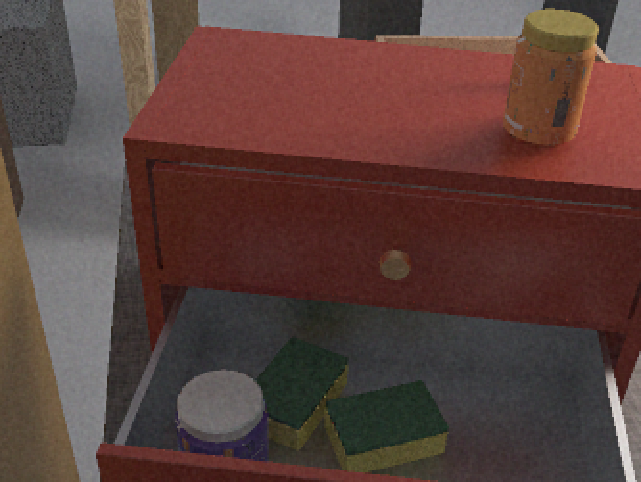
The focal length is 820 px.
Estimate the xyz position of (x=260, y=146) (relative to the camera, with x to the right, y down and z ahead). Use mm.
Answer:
(-51, -79, 709)

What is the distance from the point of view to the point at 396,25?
2.209 m

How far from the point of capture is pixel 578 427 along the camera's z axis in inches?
32.44

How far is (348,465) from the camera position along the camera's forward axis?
0.757 meters

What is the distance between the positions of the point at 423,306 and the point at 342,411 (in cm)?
12.7

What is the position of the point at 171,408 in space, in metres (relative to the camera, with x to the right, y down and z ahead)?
(-0.147, 0.166, 0.820)

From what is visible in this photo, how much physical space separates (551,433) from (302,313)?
0.282 m

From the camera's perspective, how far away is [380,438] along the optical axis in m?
0.760

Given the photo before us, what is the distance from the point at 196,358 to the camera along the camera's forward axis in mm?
891

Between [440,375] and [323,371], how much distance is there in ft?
0.447

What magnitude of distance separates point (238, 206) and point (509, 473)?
36.0 centimetres

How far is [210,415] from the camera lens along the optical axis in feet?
2.295

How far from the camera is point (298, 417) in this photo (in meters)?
0.779

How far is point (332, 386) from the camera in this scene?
82.3 cm

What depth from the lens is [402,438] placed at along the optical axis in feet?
2.494

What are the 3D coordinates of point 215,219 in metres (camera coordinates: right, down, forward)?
(-0.092, -0.018, 0.735)
